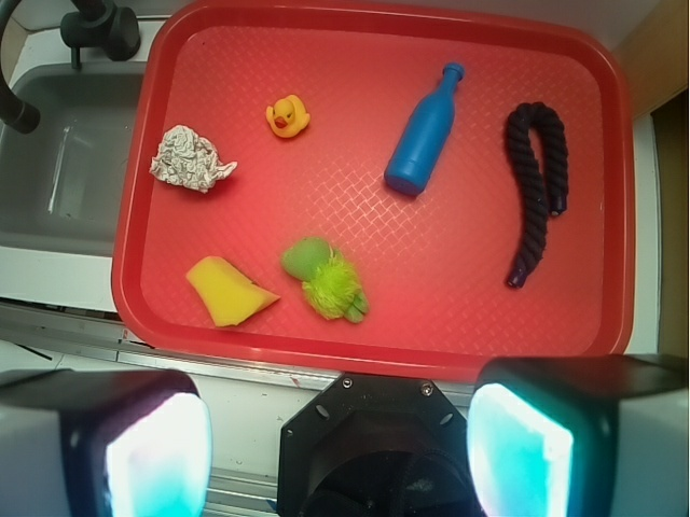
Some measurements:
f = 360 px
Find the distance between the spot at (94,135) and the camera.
12.5 inches, roughly.
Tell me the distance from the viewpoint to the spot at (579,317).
Roughly 11.0 inches.
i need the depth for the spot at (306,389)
11.4 inches, roughly.
